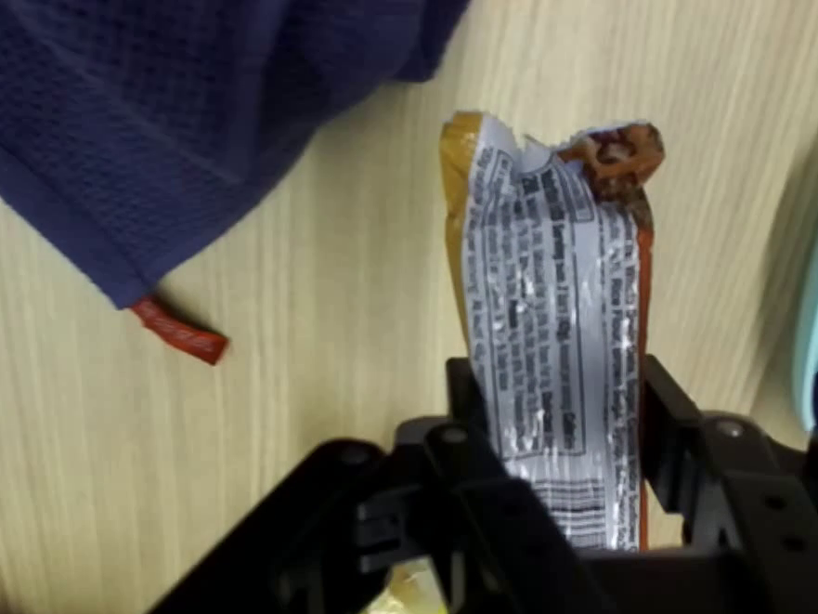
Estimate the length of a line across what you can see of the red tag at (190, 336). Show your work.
Physical span ≈ 4.0 cm
Endpoints: (134, 305), (221, 354)
Span in the image = √((221 - 134)² + (354 - 305)²) = 100 px
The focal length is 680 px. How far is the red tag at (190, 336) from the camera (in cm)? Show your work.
Depth = focal length × physical span / span in the image = 680 × 4.0 / 100 = 27.2 cm
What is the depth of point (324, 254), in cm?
27.9
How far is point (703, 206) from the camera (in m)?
0.28
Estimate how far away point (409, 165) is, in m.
0.27
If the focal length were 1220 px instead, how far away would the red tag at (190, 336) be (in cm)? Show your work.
Depth = focal length × physical span / span in the image = 1220 × 4.0 / 100 = 48.8 cm
